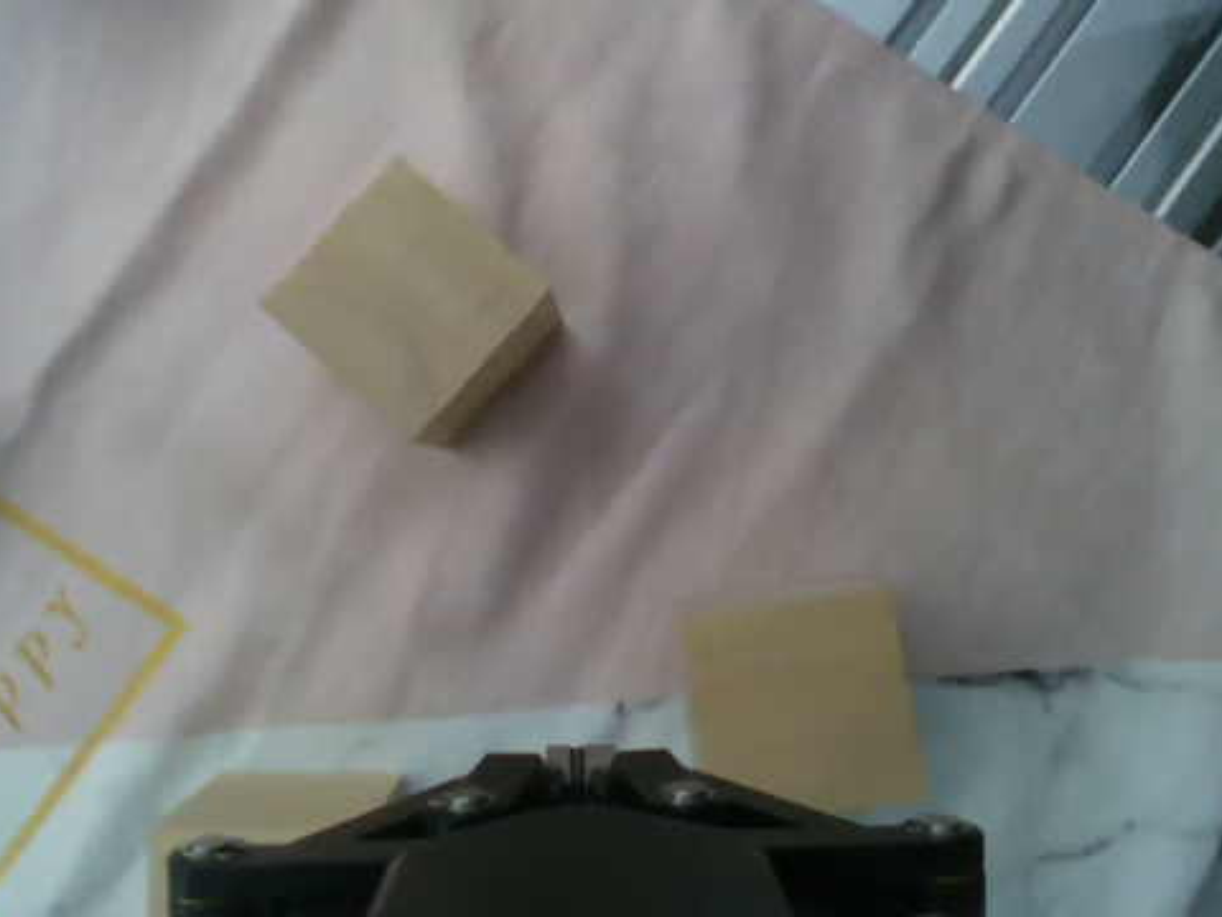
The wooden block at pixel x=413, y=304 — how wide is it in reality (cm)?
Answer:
7
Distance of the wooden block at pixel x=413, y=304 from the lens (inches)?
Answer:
13
